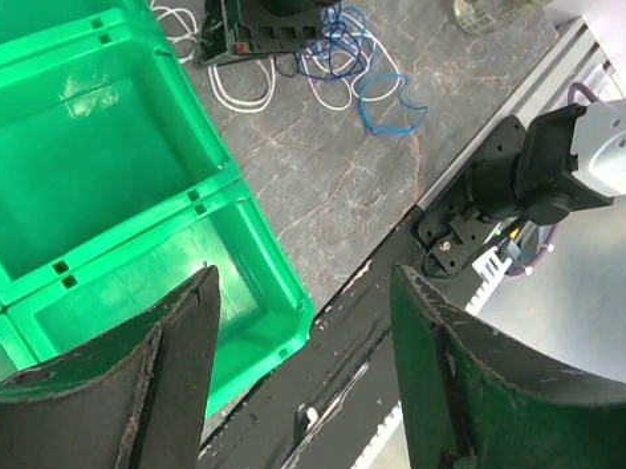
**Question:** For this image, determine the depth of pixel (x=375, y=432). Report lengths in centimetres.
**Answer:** around 47.1 cm

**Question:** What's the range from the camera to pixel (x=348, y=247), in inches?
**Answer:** around 18.8 in

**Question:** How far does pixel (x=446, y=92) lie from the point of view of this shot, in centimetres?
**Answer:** around 54.8 cm

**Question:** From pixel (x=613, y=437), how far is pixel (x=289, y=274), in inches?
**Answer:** around 14.4 in

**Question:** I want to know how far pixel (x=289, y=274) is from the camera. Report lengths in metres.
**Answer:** around 0.409 m

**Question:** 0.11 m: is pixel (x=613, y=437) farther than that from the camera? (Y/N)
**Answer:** N

